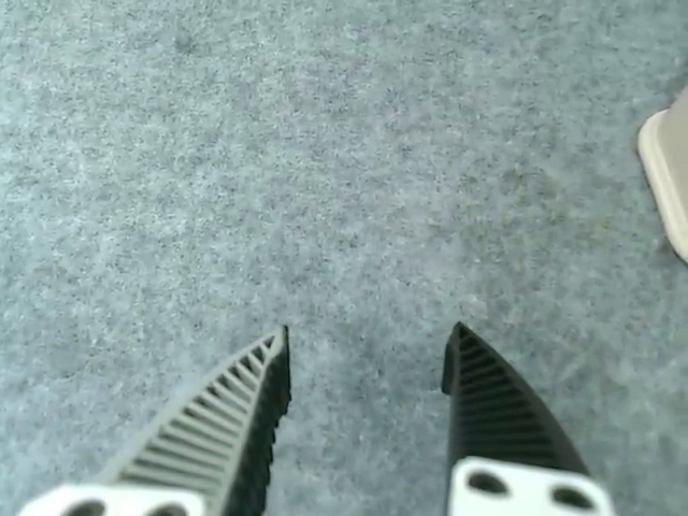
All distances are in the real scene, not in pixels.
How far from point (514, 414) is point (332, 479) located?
3.64 inches

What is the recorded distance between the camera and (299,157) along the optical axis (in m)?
0.199

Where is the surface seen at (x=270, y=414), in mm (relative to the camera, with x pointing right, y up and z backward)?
(-16, -34, -108)

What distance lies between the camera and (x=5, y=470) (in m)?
0.167

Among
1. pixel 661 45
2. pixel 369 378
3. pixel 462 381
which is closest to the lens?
pixel 462 381

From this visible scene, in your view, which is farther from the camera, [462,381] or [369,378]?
[369,378]

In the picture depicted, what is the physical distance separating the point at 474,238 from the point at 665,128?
7.6 centimetres

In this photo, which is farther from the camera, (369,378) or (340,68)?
(340,68)

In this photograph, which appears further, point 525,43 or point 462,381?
point 525,43

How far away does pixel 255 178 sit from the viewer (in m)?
0.197

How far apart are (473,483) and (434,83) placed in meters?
0.174

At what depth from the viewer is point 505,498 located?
6.7 cm

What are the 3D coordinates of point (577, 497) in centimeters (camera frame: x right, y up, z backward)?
(3.2, -3.3, -6.7)

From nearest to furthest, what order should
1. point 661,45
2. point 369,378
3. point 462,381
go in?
point 462,381 < point 369,378 < point 661,45

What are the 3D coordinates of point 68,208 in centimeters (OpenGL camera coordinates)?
(-11.2, 2.1, -19.8)

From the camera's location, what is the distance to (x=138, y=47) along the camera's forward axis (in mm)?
223

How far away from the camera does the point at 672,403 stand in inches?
6.31

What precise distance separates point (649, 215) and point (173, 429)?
0.580ft

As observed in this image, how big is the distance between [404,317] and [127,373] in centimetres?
10.2

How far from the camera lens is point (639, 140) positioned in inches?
7.27

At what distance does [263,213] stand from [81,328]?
0.263 ft

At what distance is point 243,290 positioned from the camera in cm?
18.2

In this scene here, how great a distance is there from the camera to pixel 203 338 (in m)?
0.177
